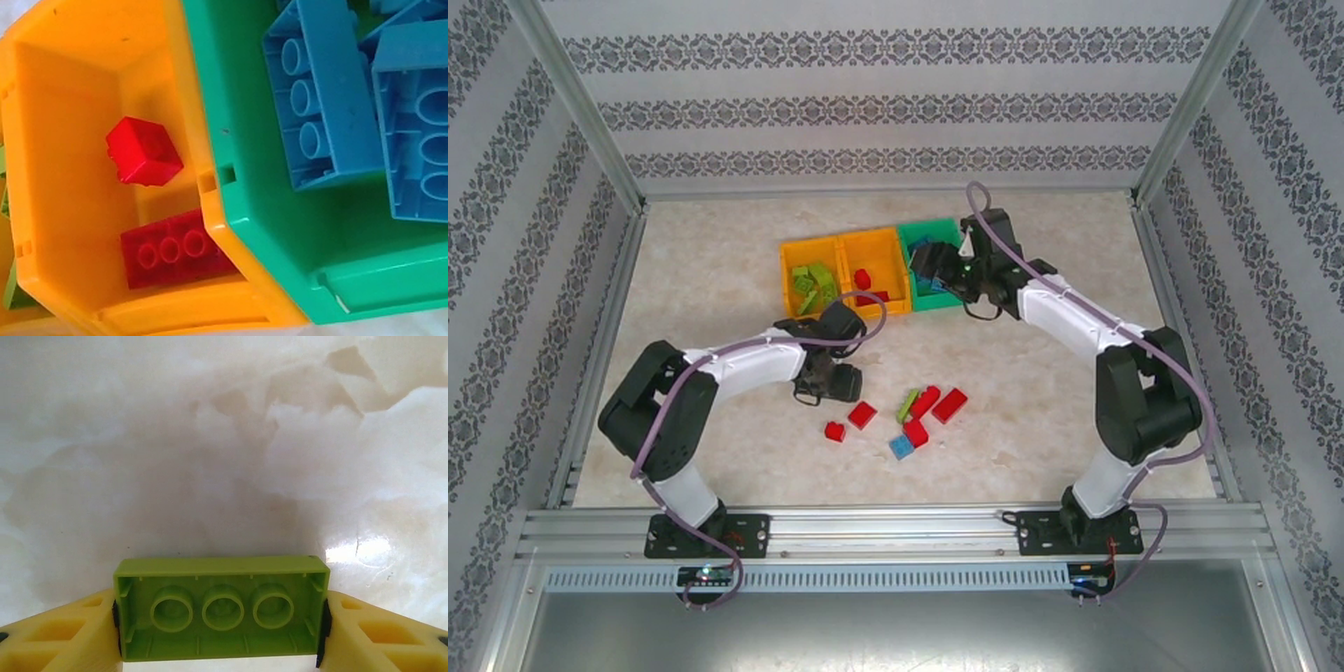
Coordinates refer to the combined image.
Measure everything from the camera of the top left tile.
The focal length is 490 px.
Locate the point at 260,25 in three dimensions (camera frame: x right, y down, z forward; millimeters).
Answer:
(14, -58, 205)

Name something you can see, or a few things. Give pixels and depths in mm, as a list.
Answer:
- green bin (404,283): 169 mm

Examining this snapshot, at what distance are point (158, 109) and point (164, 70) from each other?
23 mm

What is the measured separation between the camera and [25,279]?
0.754 ft

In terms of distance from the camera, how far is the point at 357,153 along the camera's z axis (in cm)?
16.4

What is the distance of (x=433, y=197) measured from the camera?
157mm

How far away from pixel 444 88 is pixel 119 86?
0.211m

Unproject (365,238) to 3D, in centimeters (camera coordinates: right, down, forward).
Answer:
(5.6, 2.8, 20.5)

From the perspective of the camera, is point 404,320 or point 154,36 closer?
point 404,320

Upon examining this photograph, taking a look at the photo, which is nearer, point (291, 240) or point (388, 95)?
point (388, 95)

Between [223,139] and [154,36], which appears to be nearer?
[223,139]

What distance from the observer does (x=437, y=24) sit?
150mm

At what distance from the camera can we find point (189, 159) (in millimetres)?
276

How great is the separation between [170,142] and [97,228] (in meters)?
0.065

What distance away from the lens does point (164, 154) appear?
27.0 cm

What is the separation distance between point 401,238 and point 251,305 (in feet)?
0.207

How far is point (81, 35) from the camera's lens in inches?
10.45

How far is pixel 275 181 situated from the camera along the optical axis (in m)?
0.178
